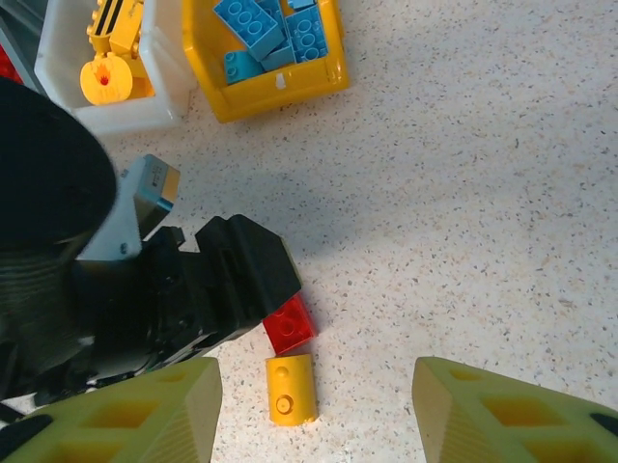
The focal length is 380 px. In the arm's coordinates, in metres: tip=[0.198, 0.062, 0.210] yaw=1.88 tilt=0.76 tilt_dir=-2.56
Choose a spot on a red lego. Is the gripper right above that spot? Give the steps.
Red lego: pixel (291, 325)
Where the gripper would land: (383, 349)
Offset right in the picture ≈ -0.066 m
Offset up in the picture ≈ 0.018 m
Picture right, in the arm's axes = (cos(yaw), sin(yaw)) = (cos(1.88), sin(1.88)) = (-0.304, 0.953)
Picture up, in the arm's axes = (-sin(yaw), cos(yaw)) = (-0.953, -0.304)
Move = offset right × picture right + offset up × picture up = -0.066 × (-0.304, 0.953) + 0.018 × (-0.953, -0.304) = (0.003, -0.068) m
Target = tip + move = (0.198, 0.062) + (0.003, -0.068) = (0.201, -0.006) m
Distance to move = √(0.003² + (-0.068)²) = 0.068 m
Lined up (within 0.02 m)? 0.068 ≥ 0.02, so no
